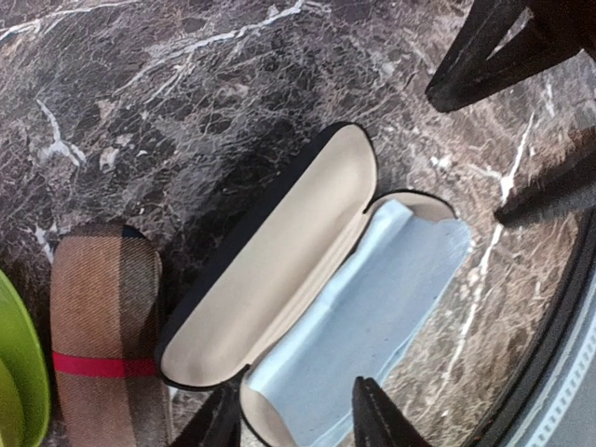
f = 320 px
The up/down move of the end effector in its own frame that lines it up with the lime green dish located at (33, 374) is 5.3 cm down.
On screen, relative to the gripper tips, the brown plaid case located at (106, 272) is higher.
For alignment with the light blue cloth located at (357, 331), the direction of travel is right.
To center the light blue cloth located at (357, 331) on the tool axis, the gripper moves 3.2 cm right and 2.6 cm down.
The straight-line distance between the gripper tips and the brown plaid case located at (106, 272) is 10.3 cm.
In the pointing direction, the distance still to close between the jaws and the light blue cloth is 5.8 cm.
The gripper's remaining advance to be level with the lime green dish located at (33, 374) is 2.4 cm.
